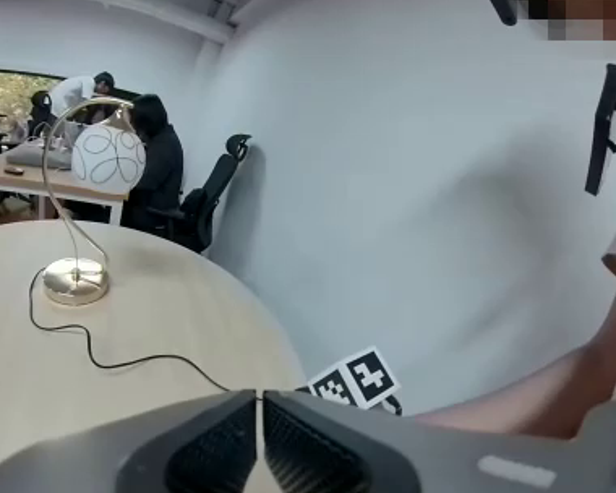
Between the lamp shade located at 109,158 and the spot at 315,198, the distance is 87 cm.
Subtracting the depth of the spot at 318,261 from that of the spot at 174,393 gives -70 cm.
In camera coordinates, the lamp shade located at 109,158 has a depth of 30 cm.
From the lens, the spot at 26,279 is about 30 cm away.
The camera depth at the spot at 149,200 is 119 cm.
